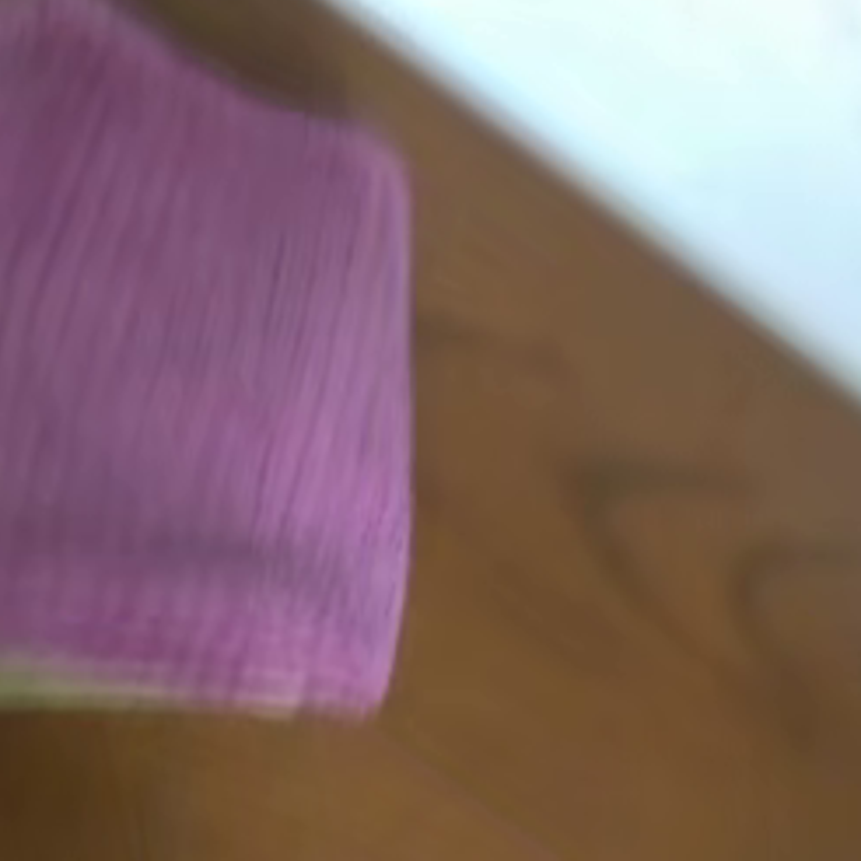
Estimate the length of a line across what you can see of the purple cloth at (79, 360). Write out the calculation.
Actual size ≈ 14.5 cm
Opposite edges: (18, 651), (150, 31)
Size in the image = √((150 − 18)² + (651 − 31)²) = 634 px
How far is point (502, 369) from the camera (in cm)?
38.3
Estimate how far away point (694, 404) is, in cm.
43.9
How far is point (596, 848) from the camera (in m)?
0.39
